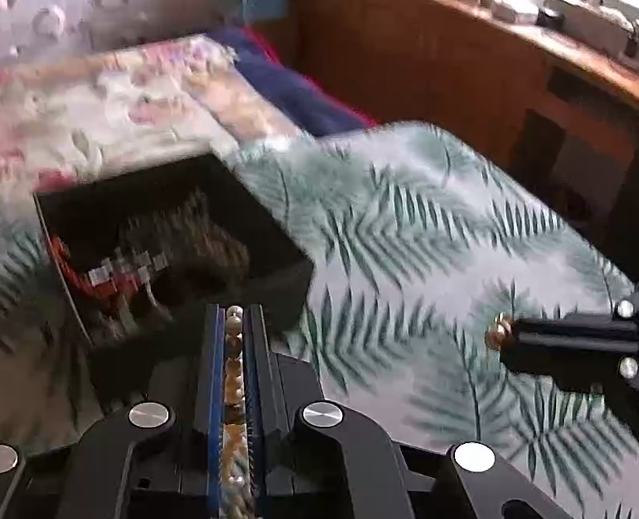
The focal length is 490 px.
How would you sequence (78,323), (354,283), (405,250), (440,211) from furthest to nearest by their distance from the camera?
(440,211)
(405,250)
(354,283)
(78,323)

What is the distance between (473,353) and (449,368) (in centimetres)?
2.4

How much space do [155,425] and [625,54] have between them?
1696 millimetres

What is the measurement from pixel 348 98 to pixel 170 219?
1.625 m

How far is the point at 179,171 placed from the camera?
1.030 ft

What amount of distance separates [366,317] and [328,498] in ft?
0.805

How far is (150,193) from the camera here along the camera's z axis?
310 millimetres

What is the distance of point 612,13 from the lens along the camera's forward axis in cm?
126.9

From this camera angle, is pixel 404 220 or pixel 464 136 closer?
pixel 404 220

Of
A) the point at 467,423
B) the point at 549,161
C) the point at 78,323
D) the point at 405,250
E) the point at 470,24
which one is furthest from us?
the point at 549,161

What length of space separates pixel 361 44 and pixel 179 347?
166.8cm

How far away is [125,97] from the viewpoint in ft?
3.493

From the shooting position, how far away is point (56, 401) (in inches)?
8.98

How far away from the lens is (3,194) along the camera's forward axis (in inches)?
28.47

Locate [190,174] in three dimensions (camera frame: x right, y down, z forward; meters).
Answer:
(-0.088, -0.058, 0.321)

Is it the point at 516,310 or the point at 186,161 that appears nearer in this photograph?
the point at 186,161

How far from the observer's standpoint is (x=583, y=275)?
38.7 centimetres

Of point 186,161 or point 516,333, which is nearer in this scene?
point 516,333

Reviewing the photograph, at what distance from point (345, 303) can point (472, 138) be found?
1.308 meters

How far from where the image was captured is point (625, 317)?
0.158 meters

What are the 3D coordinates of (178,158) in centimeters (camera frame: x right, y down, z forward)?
(-9.4, -6.7, 30.9)

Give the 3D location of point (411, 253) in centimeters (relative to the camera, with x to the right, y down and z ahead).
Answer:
(7.1, -0.3, 37.0)

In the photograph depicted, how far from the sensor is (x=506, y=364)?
169mm
